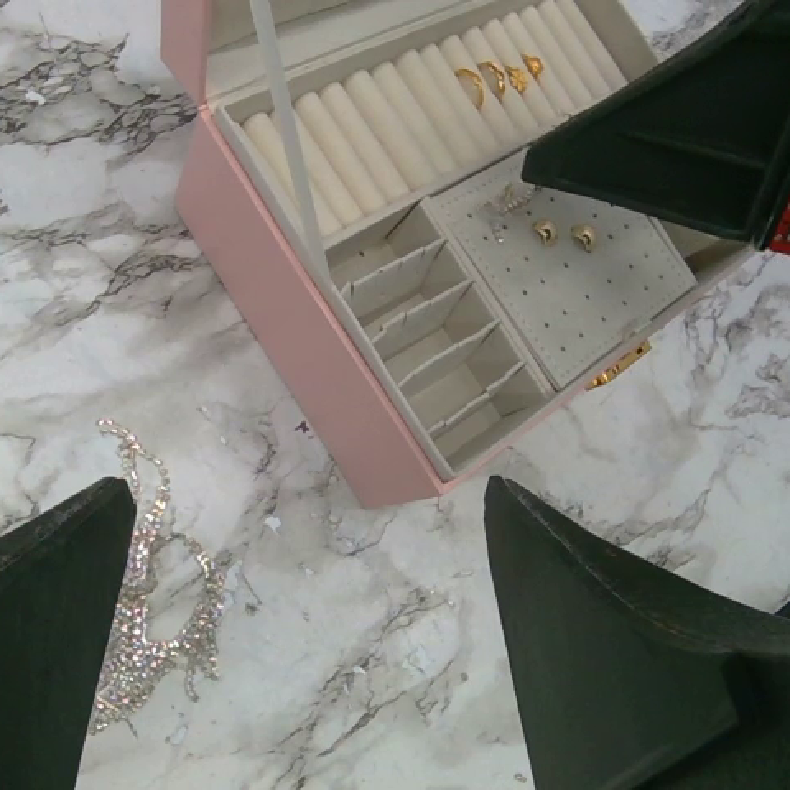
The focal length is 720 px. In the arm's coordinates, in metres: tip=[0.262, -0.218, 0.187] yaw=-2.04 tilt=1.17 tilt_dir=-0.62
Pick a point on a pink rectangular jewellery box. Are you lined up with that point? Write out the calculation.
Pink rectangular jewellery box: at (428, 264)
Spot straight below the gripper: (184, 548)
Offset right in the picture ≈ 0.086 m
Offset up in the picture ≈ 0.114 m
Picture right, in the arm's axes = (cos(yaw), sin(yaw)) = (cos(-2.04), sin(-2.04)) = (-0.452, -0.892)
Picture up, in the arm's axes = (-sin(yaw), cos(yaw)) = (0.892, -0.452)
Move = offset right × picture right + offset up × picture up = 0.086 × (-0.452, -0.892) + 0.114 × (0.892, -0.452) = (0.063, -0.128) m
Goal = tip + move = (0.262, -0.218) + (0.063, -0.128) = (0.325, -0.346) m
Distance to move = √(0.063² + (-0.128)²) = 0.143 m
Lined up (within 0.02 m)? 0.143 ≥ 0.02, so no
